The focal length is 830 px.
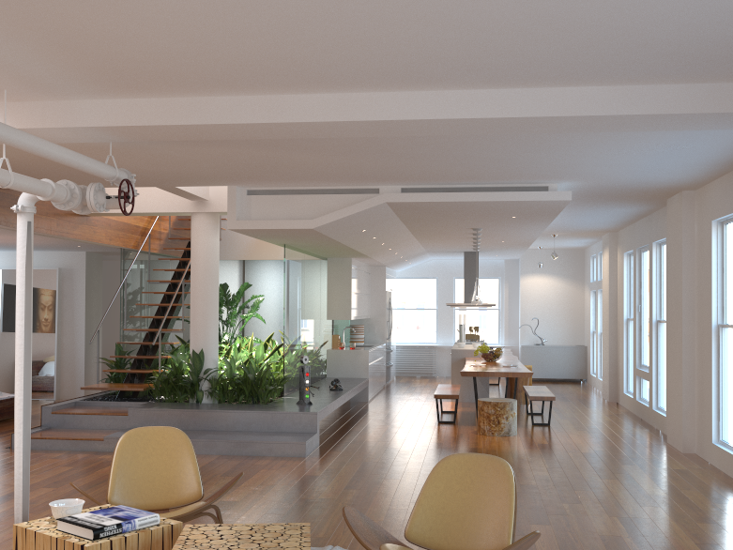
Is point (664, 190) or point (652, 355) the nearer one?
point (664, 190)

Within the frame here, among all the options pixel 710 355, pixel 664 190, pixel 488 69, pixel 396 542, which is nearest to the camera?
pixel 396 542

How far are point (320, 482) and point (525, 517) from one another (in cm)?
189

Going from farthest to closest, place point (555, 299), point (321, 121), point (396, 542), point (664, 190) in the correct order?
point (555, 299) → point (664, 190) → point (321, 121) → point (396, 542)

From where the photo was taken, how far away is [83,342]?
13185mm

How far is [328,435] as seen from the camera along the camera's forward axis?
31.6 ft

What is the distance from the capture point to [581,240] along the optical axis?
49.1 ft

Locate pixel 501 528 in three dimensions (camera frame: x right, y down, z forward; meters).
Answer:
(0.64, 1.20, 3.91)

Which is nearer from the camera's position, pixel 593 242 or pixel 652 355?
pixel 652 355

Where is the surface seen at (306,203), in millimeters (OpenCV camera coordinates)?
(-611, -730, 8494)

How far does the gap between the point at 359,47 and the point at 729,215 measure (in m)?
4.70

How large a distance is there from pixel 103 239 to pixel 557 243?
8.61m

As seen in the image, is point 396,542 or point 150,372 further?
point 150,372

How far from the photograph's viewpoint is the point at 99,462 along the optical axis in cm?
787

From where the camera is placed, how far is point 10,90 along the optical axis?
5.13 meters

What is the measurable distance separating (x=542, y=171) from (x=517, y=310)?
10.6 m

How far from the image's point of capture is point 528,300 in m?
17.3

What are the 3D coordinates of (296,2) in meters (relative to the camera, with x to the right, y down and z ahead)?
(-0.30, -1.18, 3.63)

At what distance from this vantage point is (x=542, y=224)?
1038 cm

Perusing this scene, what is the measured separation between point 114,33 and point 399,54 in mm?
1421

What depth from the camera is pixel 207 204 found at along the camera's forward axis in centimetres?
965

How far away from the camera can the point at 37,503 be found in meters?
6.20

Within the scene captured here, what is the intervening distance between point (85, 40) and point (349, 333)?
11.8 meters
